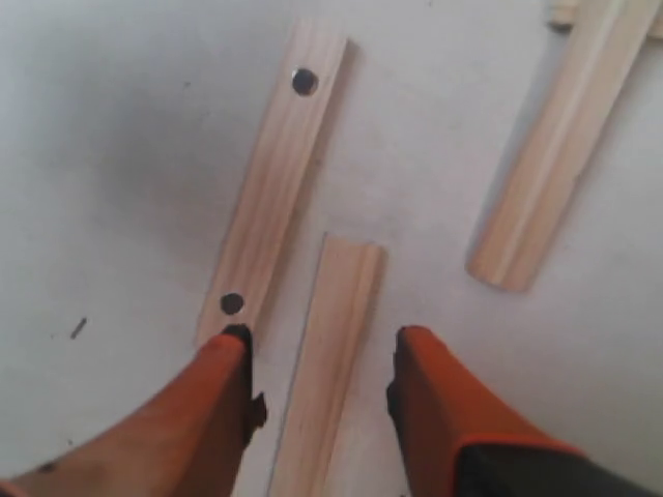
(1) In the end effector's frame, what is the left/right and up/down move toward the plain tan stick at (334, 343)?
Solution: right by 0.2 cm, down by 2.3 cm
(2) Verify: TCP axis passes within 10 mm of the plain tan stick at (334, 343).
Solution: no
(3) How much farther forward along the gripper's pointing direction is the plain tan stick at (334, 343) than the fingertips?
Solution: ~4.3 cm
